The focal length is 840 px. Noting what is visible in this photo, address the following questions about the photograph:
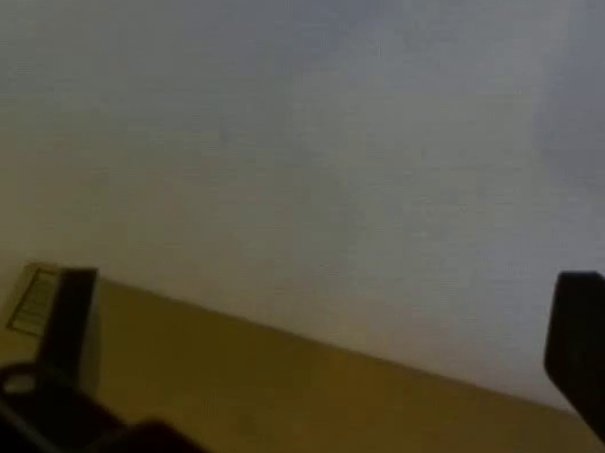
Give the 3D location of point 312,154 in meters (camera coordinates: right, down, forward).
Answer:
(0.006, -0.047, 0.546)

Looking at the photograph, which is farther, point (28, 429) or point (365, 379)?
point (365, 379)

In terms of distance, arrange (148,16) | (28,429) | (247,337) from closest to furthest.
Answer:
1. (28,429)
2. (148,16)
3. (247,337)

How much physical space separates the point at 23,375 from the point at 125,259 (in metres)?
0.47

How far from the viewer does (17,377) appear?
0.11 m

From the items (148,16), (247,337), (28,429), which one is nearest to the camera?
(28,429)

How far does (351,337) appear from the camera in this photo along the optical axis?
0.61 metres

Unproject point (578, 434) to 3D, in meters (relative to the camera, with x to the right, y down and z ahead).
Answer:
(0.182, 0.139, 0.613)

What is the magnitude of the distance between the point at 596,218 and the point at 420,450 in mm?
183

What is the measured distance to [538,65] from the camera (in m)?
0.52

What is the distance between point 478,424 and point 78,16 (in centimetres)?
37.1

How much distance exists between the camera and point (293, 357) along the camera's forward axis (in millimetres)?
583

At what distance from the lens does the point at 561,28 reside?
51.2 cm

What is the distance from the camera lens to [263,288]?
589 millimetres

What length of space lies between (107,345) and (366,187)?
0.640 ft

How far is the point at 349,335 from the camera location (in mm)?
607

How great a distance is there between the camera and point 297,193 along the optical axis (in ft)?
1.83

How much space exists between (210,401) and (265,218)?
0.419ft

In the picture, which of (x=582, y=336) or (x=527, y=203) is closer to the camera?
(x=582, y=336)

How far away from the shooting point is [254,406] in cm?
52.4

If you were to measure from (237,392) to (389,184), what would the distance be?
165 mm

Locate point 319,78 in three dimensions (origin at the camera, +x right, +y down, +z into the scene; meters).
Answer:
(0.010, -0.092, 0.524)

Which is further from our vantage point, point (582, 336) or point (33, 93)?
point (33, 93)
